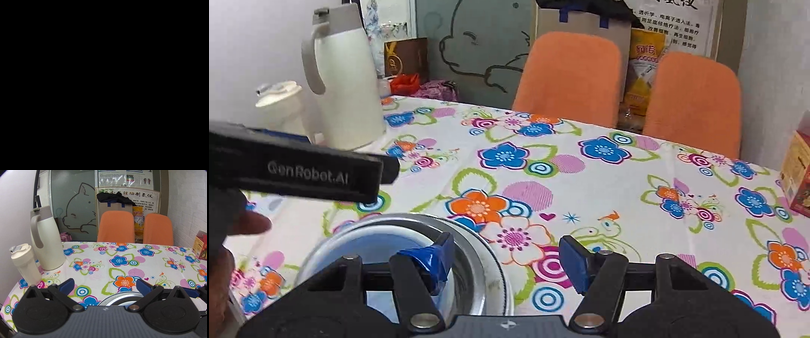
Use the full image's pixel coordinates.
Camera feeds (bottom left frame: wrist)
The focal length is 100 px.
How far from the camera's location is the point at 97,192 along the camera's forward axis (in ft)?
3.807

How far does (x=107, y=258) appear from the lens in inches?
16.75

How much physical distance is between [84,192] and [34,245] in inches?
50.94

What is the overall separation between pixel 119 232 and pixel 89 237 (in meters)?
0.804

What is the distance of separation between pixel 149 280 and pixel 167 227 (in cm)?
85.6

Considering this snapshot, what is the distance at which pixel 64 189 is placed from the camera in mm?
1178

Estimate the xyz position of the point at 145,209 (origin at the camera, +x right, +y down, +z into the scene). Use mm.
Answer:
(564, -671, 1207)

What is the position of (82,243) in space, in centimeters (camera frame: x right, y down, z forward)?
(-14.8, -7.7, 56.8)

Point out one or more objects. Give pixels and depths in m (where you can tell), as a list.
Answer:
- tall cream thermos jug (45, 239): 0.291 m
- cream tumbler (24, 262): 0.214 m
- red carton (200, 246)

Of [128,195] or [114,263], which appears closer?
[114,263]

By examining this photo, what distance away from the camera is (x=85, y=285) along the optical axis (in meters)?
0.296

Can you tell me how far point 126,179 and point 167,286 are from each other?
137.1cm

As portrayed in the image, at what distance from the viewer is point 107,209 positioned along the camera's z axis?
3.629ft

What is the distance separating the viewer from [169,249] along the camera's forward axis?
0.484 metres

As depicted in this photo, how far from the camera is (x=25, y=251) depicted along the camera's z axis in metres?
0.214

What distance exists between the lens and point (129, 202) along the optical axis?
1034 millimetres

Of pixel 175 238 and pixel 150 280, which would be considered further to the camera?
pixel 175 238

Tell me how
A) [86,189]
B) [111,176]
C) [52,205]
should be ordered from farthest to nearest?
[52,205] > [86,189] > [111,176]
